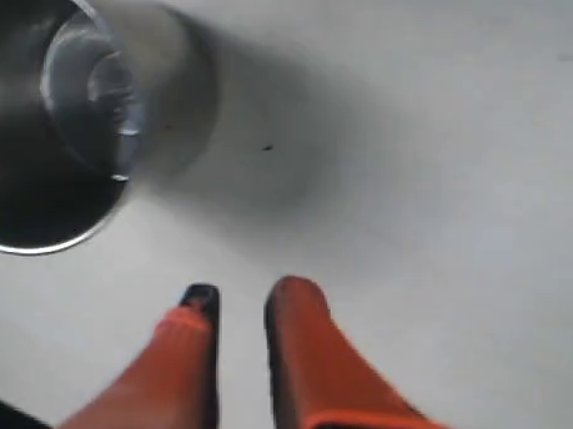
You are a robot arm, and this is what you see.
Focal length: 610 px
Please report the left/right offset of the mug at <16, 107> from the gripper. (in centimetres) Left by 8.6 cm.
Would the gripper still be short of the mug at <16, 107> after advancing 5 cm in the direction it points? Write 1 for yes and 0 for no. 1
